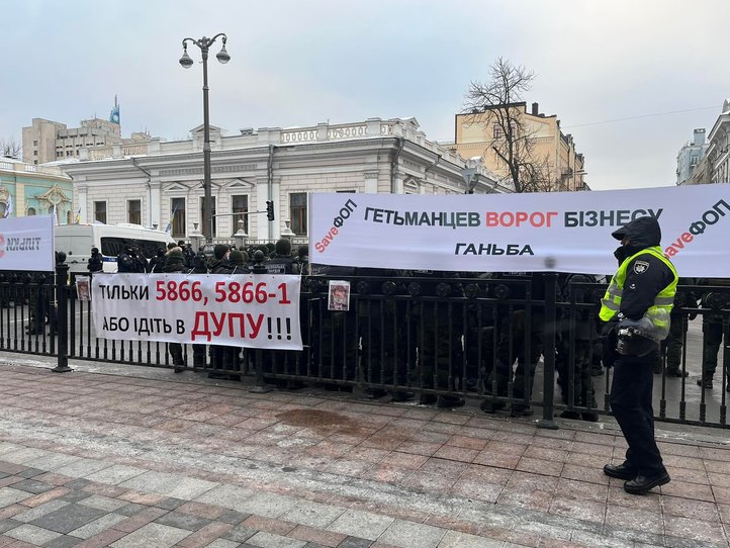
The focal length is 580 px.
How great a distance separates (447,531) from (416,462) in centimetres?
108

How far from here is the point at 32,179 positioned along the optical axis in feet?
169

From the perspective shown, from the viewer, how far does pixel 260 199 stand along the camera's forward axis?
36061 mm

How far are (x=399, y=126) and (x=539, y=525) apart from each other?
3109 cm

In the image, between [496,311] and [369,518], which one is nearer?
[369,518]

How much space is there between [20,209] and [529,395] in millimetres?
55067

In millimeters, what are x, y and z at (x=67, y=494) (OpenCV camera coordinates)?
(-1987, 1474, 3838)

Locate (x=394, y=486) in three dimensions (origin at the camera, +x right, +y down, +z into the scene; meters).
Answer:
(0.21, 1.46, 3.97)

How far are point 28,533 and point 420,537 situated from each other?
225 cm

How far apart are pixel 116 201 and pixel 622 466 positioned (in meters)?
41.2

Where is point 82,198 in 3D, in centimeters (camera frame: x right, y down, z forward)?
(-2019, -538, 4138)

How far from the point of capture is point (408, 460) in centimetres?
446

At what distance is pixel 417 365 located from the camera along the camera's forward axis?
19.9ft

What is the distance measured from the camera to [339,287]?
6.01 metres

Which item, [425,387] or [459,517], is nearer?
[459,517]

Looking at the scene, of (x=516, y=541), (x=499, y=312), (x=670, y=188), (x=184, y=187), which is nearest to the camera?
(x=516, y=541)

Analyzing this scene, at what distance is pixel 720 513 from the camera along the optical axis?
3.57 metres

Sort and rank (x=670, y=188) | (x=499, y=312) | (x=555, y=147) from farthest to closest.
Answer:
(x=555, y=147) > (x=499, y=312) > (x=670, y=188)

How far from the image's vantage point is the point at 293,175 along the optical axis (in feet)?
116

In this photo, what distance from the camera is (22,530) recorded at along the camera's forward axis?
11.0ft

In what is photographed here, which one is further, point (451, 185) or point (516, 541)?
point (451, 185)

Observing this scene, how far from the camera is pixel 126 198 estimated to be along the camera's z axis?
130 feet

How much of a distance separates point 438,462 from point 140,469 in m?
2.25
